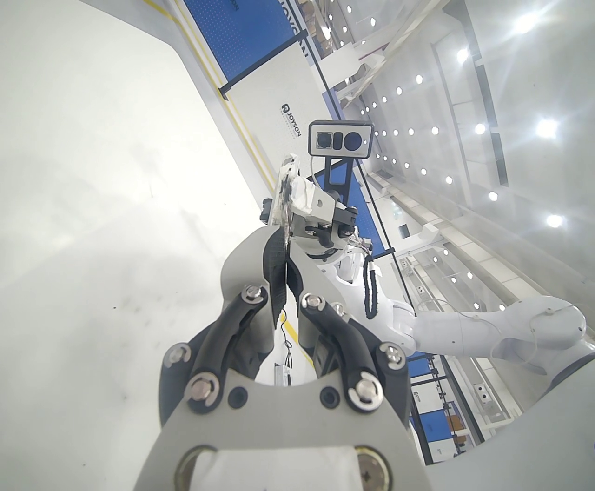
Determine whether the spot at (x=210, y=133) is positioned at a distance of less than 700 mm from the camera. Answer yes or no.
yes
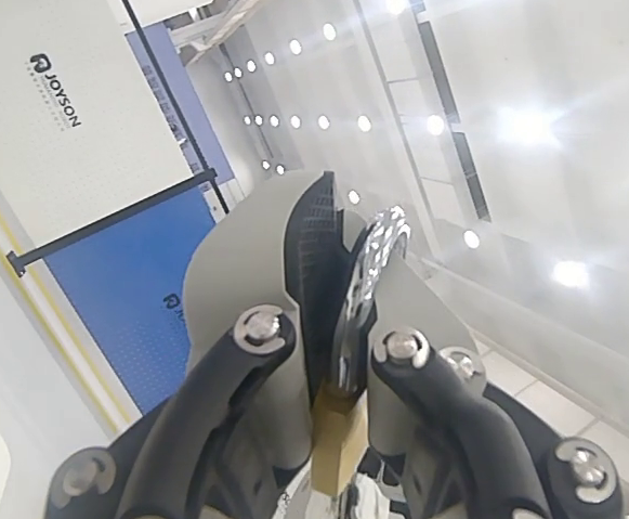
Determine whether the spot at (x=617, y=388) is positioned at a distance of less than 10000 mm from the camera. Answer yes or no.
yes
